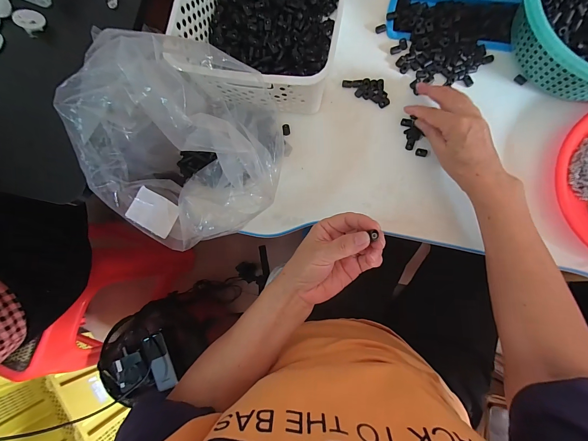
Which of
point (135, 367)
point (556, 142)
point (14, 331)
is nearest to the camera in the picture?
point (556, 142)

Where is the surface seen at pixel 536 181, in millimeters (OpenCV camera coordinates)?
(326, -52, 389)

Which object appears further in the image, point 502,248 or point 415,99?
point 415,99

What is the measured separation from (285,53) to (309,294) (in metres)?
0.351

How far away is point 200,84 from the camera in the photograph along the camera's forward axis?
0.928 feet

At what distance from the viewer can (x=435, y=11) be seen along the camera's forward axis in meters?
0.439

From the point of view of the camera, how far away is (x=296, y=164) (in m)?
0.434

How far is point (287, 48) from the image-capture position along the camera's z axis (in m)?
0.429

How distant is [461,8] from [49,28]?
61.1 centimetres

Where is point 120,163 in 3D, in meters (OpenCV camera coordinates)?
(-0.212, -0.069, 0.354)

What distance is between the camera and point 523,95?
412 mm

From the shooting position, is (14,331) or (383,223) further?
(14,331)

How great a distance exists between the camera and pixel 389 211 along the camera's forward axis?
416 millimetres

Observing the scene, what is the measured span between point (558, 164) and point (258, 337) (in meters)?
0.441

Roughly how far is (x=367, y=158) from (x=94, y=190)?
355 mm

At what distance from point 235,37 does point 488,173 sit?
39.3 centimetres

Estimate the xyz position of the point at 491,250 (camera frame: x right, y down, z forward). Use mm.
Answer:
(232, 36, 340)

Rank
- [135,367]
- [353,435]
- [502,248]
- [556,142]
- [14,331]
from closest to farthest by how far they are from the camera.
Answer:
[353,435] → [502,248] → [556,142] → [14,331] → [135,367]

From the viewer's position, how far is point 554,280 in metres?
0.299

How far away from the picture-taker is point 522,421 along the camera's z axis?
276 mm

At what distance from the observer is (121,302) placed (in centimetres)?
116.3

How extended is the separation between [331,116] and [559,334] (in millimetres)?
371
